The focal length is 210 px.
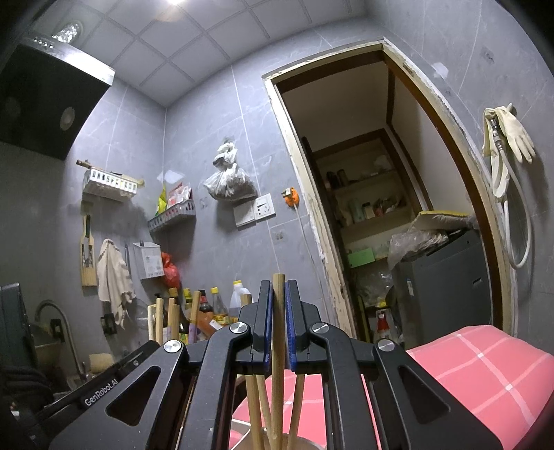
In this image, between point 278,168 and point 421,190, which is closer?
point 278,168

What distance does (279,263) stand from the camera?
77.4cm

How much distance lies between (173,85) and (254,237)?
1240 mm

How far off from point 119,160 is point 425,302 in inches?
66.99

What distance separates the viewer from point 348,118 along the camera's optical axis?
5.565ft

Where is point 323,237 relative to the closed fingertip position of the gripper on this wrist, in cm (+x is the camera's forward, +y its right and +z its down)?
(60.8, 16.8, -1.5)

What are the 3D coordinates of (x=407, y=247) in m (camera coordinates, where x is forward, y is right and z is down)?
(1.029, 0.741, 0.091)

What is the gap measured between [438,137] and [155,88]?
6.171ft

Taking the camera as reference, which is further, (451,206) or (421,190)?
(421,190)

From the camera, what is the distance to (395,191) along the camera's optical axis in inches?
70.72

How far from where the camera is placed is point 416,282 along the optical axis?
867 millimetres

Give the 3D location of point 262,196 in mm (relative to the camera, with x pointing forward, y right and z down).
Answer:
(827, -50, -136)

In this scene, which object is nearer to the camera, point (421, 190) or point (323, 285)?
point (323, 285)

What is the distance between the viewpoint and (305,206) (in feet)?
2.52

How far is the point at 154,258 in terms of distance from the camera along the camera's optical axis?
83.8 centimetres

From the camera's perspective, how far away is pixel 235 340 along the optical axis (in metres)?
0.07

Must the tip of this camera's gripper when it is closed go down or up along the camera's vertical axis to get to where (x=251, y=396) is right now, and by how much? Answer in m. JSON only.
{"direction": "down", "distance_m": 0.066}

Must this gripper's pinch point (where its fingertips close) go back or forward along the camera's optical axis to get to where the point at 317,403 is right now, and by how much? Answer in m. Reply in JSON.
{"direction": "forward", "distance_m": 0.114}

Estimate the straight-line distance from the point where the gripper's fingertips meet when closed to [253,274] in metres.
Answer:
0.69

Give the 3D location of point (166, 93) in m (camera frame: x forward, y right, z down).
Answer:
(1.145, -0.779, -0.984)

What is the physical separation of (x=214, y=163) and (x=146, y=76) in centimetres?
95.6

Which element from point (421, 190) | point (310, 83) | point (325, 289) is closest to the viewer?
point (325, 289)

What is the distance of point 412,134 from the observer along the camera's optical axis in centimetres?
129.9

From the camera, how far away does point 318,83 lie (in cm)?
123.8

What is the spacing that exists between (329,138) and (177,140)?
57.79 inches

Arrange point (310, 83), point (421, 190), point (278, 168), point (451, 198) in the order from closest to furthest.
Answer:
1. point (278, 168)
2. point (451, 198)
3. point (310, 83)
4. point (421, 190)

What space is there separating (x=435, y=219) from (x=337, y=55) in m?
1.03
